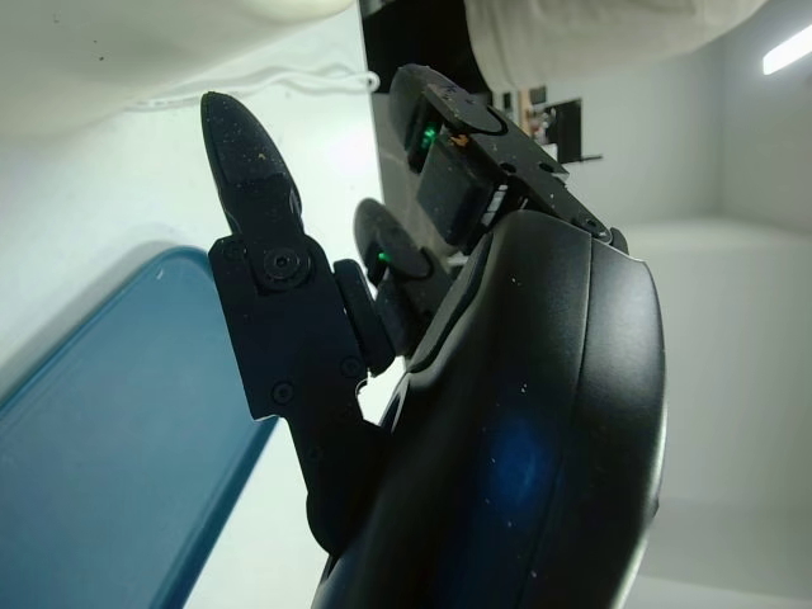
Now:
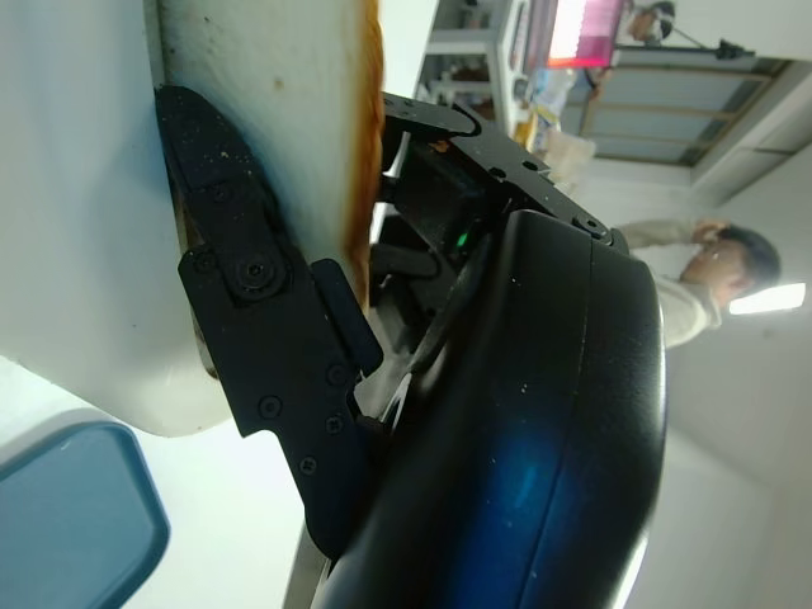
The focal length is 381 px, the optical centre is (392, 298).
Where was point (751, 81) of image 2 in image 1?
out of view
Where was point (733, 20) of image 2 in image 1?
out of view
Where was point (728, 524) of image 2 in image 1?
[806, 288]
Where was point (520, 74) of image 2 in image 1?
out of view
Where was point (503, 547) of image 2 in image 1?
on the gripper
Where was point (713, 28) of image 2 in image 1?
out of view
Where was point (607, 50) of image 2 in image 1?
out of view
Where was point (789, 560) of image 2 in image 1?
out of view
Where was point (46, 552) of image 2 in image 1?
[187, 379]
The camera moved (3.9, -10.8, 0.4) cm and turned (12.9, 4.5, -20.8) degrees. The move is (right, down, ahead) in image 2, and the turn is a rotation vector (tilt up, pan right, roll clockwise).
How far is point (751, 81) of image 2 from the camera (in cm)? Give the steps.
In image 1: out of view, so can't triangulate
Depth by eye ≈ 318.9 cm
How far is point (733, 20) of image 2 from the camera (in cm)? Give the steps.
In image 1: out of view, so can't triangulate
Depth by eye ≈ 245.3 cm
